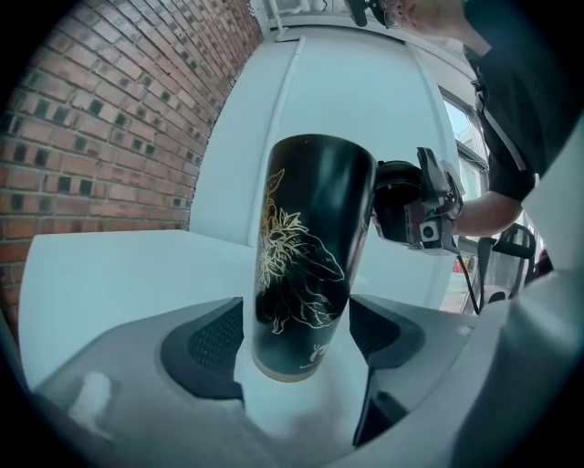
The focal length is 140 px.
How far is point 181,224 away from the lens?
0.587 metres

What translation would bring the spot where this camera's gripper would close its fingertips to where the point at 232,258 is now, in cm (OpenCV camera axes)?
(-18.3, 2.6, 25.7)

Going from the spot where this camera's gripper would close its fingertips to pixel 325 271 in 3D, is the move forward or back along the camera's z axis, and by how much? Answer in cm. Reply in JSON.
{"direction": "back", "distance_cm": 2.6}

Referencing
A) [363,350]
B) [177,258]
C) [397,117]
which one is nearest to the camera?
[363,350]

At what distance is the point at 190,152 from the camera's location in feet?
1.742

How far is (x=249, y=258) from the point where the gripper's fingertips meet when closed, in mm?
335

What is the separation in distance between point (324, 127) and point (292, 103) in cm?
22.9

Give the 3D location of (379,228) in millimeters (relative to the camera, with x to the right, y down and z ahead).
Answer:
(136, -2, 200)

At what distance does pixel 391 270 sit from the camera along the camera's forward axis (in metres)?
0.490

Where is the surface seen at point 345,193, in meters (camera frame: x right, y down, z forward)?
(0.032, -0.023, 0.081)

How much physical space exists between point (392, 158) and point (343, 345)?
701mm

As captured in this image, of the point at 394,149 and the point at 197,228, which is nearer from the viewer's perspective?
the point at 394,149

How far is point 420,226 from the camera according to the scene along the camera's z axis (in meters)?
0.161

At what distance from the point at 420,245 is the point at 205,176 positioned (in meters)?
0.845

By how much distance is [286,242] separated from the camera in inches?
3.40

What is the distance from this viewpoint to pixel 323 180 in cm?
7.9

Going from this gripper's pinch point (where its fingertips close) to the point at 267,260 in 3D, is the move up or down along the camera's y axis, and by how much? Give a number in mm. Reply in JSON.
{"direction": "up", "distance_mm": 33}

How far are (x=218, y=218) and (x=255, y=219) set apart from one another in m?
0.197

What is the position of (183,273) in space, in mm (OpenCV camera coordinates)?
(-205, 81, 210)

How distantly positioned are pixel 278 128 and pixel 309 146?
0.653 m

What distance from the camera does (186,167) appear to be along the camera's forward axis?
0.539 meters

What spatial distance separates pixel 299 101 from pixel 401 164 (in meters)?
0.728

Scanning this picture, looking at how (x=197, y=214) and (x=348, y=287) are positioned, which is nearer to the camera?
(x=348, y=287)

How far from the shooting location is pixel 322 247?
82 millimetres

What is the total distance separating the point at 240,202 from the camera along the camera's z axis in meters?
0.585

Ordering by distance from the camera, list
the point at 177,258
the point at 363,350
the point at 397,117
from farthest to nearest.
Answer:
1. the point at 397,117
2. the point at 177,258
3. the point at 363,350
